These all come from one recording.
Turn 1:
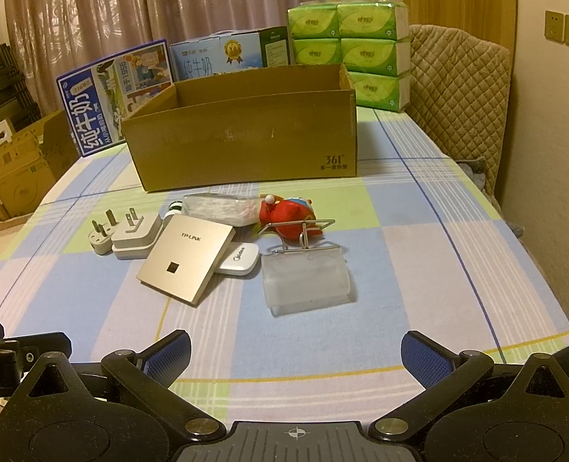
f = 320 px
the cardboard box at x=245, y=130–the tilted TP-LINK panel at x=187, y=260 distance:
19.4 cm
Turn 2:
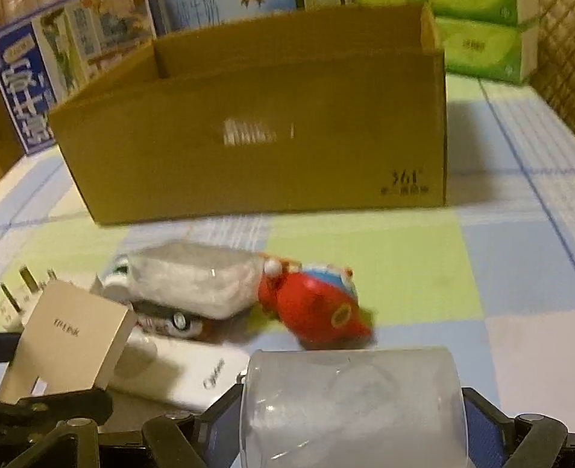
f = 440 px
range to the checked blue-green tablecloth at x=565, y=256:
26.9 cm
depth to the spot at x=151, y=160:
36.4 cm
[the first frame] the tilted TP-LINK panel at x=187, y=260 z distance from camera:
31.3 cm
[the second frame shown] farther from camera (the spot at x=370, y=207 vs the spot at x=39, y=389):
the spot at x=370, y=207
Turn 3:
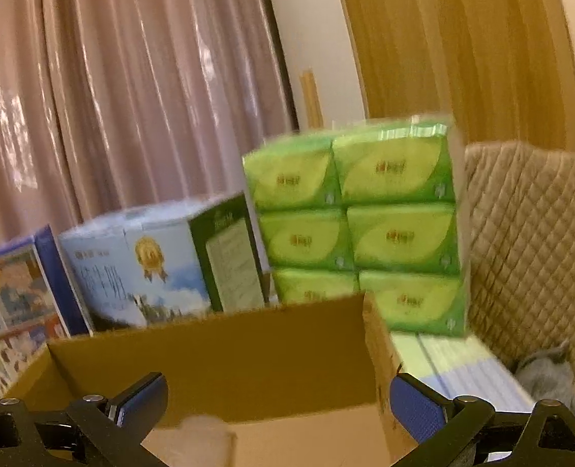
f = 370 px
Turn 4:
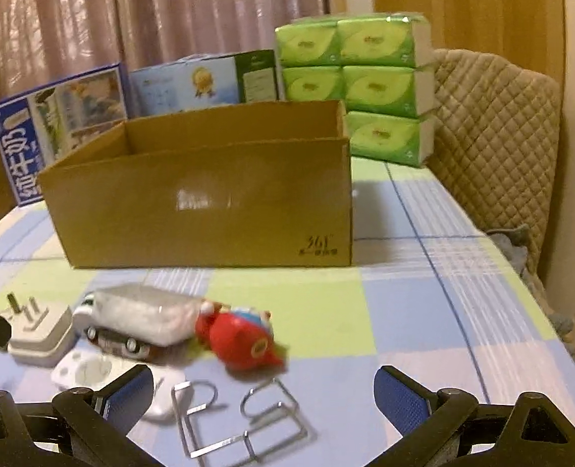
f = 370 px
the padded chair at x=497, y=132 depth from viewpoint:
71.6 cm
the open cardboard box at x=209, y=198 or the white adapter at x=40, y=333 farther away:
the open cardboard box
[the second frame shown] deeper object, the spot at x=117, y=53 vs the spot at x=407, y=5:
the spot at x=117, y=53
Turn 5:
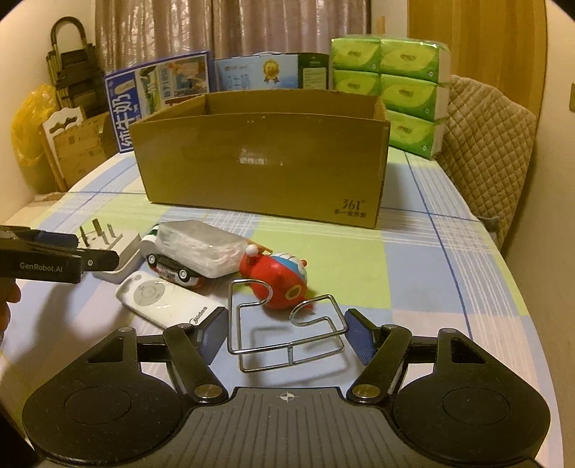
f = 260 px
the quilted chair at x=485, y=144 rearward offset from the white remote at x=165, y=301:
35.2 cm
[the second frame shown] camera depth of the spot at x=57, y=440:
7.7 cm
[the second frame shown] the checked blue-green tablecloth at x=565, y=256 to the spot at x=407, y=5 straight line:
30.9 cm
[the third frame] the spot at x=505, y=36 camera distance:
54.9 cm
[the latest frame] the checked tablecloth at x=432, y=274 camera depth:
24.3 cm
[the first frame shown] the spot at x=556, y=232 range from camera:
66.4 cm
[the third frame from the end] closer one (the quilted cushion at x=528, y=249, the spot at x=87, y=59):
the quilted cushion at x=528, y=249
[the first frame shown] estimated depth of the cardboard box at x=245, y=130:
41.1 cm
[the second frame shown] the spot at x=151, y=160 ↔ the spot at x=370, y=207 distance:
18.4 cm
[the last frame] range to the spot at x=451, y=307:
20.8 cm
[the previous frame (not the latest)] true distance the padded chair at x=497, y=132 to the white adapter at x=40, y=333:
86.6 cm
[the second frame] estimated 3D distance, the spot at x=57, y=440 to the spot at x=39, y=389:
16.4 cm
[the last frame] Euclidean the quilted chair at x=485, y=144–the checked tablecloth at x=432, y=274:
60.7 cm
